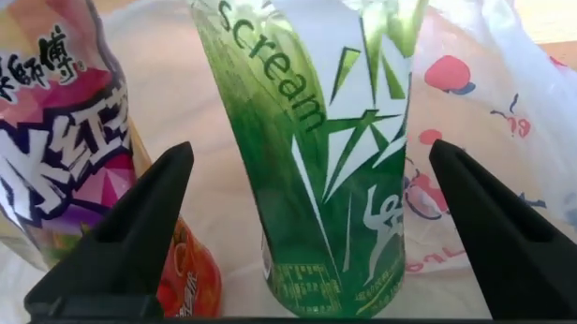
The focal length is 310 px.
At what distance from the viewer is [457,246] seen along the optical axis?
167 millimetres

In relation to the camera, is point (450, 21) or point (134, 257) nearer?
point (134, 257)

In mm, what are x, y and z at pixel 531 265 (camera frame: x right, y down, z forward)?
(57, 24, 71)

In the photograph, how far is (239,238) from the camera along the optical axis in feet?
0.62

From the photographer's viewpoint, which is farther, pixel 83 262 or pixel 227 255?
pixel 227 255

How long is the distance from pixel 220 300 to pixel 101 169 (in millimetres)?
98

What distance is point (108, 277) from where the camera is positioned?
0.07 meters

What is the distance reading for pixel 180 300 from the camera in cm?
12.8

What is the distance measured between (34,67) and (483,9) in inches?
7.88

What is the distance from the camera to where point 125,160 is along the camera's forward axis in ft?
0.31

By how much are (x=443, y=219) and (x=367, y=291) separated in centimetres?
9.1

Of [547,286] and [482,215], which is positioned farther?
[482,215]

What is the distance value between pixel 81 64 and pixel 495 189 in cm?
12.1

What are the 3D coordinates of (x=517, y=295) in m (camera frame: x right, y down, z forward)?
(0.057, 0.033, 0.075)

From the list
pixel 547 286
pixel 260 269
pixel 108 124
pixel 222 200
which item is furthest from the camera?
pixel 222 200

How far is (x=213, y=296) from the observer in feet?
0.49

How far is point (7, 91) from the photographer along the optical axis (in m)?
0.07

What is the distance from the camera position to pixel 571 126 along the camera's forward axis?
11.8 cm

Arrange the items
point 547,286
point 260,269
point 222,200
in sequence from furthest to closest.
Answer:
point 222,200
point 260,269
point 547,286

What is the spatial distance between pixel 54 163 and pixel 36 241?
0.03 metres

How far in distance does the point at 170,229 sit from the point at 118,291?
34mm

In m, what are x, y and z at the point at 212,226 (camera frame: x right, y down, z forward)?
(-0.049, 0.041, 0.198)

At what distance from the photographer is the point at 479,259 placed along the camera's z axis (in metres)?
0.09
